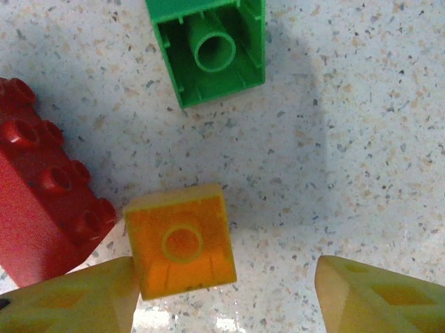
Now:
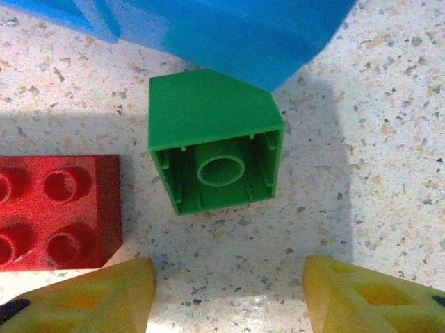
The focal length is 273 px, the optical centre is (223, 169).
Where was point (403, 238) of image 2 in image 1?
[369, 142]
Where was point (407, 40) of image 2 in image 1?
out of view
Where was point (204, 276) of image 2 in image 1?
[194, 174]
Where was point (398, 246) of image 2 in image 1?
[365, 149]
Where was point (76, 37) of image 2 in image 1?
out of view
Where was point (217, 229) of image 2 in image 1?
[206, 130]
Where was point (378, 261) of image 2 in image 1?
[348, 162]
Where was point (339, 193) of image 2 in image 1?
[315, 100]
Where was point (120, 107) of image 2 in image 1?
[115, 13]
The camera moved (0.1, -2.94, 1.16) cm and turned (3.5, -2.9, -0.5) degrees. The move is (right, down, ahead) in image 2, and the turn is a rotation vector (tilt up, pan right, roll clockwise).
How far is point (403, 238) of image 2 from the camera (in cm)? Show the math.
Match in image 1: (369, 142)
Lens distortion: small
With the camera's turn undone = (369, 142) rotated by (-3.5, 2.9, 0.5) degrees = (387, 160)
Disparity in y = 160 - 238 = -78 px
Pixels from centre = 160 - 169 = -9 px
Depth = (focal length * move down - pixels from centre * move ahead) / disparity = (273 * (-2.94) - (-9) * 1.16) / (-78) = (-802.62 - (-10.44)) / (-78) = -792.18 / (-78) = 10.2 cm
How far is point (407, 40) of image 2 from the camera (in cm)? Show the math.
Match in image 1: out of view, so can't triangulate
Depth ~ 9.3 cm
